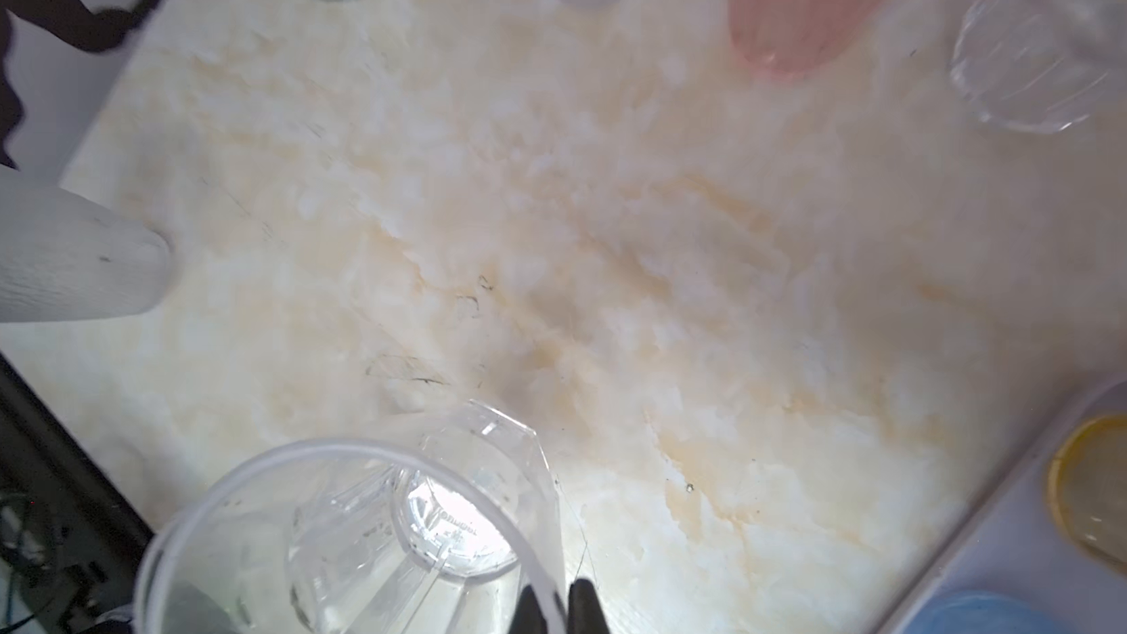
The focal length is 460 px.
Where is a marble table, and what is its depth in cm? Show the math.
Position in the image: (629, 242)
Edge pixels: (143, 40), (1011, 450)
Apparent span = √((1011 - 143)² + (450 - 40)²) = 960 px
True span ≈ 53.0 cm
Depth = focal length × true span / apparent span = 460 × 53.0 / 960 = 25.4 cm
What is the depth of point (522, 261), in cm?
24.2
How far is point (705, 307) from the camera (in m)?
0.222
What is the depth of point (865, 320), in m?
0.208
